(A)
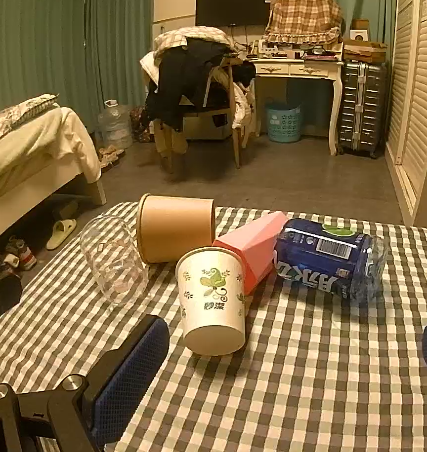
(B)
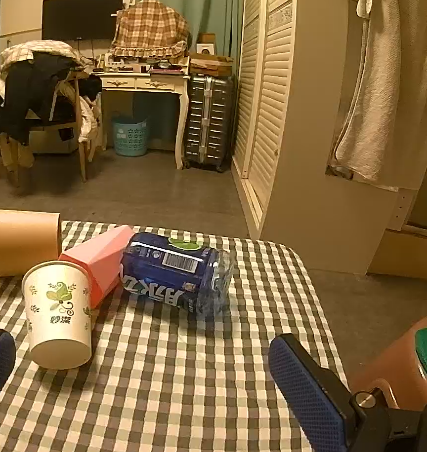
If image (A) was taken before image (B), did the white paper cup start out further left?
No.
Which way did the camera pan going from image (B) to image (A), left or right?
Left.
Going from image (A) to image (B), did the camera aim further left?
No.
